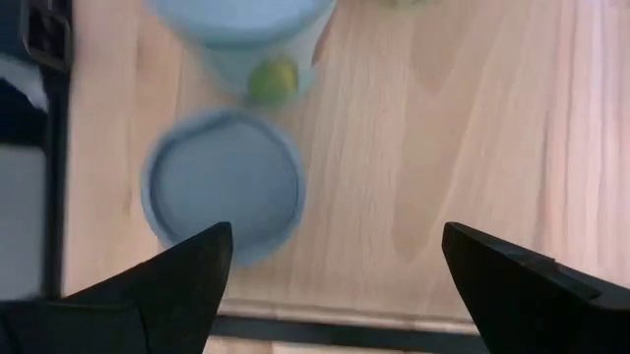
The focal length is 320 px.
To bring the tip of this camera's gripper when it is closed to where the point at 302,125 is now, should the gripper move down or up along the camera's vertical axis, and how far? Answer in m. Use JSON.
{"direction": "up", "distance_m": 0.046}

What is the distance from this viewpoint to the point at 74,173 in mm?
285

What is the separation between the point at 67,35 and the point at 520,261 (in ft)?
1.181

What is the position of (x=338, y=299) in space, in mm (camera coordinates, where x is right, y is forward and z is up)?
(14, 165, -63)

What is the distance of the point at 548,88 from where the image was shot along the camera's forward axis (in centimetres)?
33.5

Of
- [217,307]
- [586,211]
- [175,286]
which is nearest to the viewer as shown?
[175,286]

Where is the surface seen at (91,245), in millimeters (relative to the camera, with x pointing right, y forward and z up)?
(-201, 286, -60)

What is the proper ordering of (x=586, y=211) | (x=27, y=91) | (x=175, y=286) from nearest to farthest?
(x=175, y=286) < (x=27, y=91) < (x=586, y=211)

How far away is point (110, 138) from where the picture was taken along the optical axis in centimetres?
28.7

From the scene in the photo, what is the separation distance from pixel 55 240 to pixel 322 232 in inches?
10.51

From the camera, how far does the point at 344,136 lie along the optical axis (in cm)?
16.5

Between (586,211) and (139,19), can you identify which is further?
(586,211)

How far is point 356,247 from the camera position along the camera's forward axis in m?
0.166

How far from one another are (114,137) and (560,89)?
0.453 m

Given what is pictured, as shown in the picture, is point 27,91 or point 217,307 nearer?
point 217,307

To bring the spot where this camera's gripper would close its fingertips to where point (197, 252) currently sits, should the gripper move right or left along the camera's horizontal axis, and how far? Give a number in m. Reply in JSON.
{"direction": "left", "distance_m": 0.039}

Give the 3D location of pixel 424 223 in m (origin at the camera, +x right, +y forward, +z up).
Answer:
(0.060, 0.170, -0.024)

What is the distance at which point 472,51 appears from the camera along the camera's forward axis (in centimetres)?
17.1

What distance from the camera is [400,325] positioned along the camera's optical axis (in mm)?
170

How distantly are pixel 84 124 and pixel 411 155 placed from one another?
0.287m

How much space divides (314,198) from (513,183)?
0.365ft

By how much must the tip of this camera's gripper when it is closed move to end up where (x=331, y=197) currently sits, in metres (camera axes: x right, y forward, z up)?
(-0.001, 0.055, 0.009)

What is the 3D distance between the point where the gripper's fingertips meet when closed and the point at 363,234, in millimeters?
61

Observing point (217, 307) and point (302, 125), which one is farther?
point (302, 125)

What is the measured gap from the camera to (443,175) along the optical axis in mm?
171

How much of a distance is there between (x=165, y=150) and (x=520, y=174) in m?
0.183

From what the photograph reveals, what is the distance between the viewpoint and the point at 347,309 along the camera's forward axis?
0.166 m
